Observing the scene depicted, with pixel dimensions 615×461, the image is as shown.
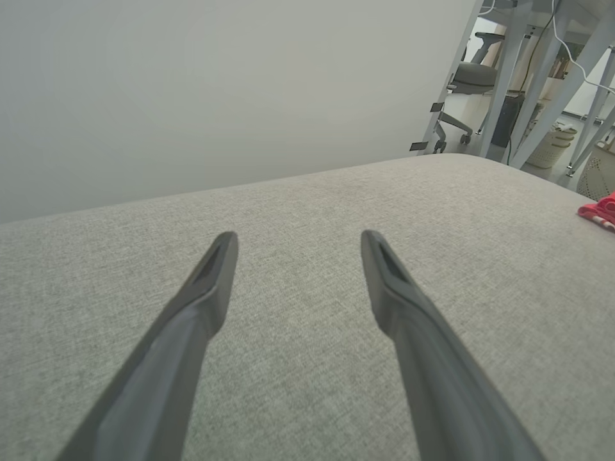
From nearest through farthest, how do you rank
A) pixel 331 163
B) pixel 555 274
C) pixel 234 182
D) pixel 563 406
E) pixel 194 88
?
1. pixel 563 406
2. pixel 555 274
3. pixel 194 88
4. pixel 234 182
5. pixel 331 163

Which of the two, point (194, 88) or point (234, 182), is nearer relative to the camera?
point (194, 88)

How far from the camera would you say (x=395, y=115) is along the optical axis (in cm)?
66.3

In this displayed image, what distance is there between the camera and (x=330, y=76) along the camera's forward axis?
0.515m

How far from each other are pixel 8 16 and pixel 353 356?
0.420 meters

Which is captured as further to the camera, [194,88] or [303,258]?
[194,88]

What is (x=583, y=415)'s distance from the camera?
5.31 inches

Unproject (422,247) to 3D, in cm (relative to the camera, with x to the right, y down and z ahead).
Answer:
(7.9, 1.2, 22.3)

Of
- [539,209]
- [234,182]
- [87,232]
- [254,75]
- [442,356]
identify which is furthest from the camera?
[234,182]

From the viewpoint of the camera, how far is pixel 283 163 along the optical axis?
21.97 inches

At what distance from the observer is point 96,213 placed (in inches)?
7.82

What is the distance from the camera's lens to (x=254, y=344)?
131 mm

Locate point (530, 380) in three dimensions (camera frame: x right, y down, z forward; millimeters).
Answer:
(100, 67, 144)

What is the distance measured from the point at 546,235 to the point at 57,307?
35.2 centimetres

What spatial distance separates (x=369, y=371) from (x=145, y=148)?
0.405m

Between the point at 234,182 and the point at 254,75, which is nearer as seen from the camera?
the point at 254,75

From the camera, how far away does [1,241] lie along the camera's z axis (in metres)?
0.158

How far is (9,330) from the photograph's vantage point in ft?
0.373

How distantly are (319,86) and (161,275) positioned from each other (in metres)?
0.454

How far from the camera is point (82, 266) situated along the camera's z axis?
151 mm

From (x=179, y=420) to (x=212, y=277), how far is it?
0.033 metres

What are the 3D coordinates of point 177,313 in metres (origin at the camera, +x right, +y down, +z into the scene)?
(-0.031, 0.020, 0.073)

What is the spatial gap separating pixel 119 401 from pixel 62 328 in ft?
0.304
